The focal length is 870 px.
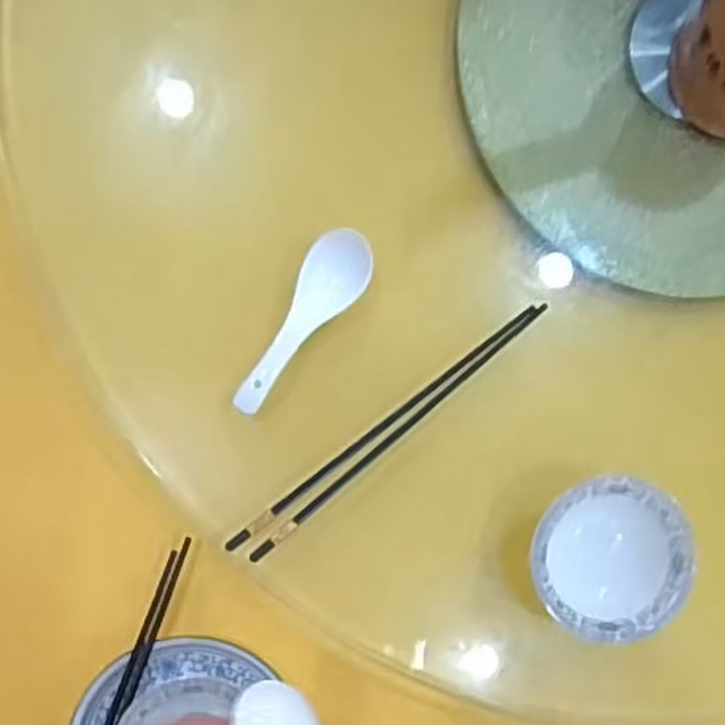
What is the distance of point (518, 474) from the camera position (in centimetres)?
63.9

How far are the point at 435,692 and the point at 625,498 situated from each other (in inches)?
7.62

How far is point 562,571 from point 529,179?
11.05 inches

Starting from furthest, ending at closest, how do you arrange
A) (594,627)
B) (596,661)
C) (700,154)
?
(700,154) → (596,661) → (594,627)

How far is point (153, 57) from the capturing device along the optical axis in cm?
68.2

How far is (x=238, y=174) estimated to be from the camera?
67.5 centimetres

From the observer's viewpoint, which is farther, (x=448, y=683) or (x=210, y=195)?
(x=210, y=195)

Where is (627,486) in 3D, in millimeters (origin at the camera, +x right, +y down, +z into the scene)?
(178, 86, 581)

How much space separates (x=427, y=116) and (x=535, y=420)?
0.758ft

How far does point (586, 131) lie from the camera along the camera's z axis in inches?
26.65

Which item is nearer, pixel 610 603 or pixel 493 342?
pixel 610 603

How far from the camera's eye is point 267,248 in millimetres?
660

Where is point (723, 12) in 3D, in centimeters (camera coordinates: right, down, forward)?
(22.6, -20.9, 60.8)

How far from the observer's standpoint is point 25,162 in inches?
25.67

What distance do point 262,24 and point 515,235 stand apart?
23.8 centimetres

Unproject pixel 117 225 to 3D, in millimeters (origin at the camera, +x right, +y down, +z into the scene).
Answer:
(-173, -90, 651)

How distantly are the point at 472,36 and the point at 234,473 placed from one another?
13.93 inches

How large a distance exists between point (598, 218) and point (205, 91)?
0.297 metres

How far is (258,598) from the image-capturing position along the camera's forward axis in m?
0.599

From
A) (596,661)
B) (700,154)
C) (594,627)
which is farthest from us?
(700,154)

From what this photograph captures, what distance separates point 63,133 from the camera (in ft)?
2.169

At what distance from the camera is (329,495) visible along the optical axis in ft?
1.942

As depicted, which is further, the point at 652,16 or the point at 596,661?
the point at 652,16
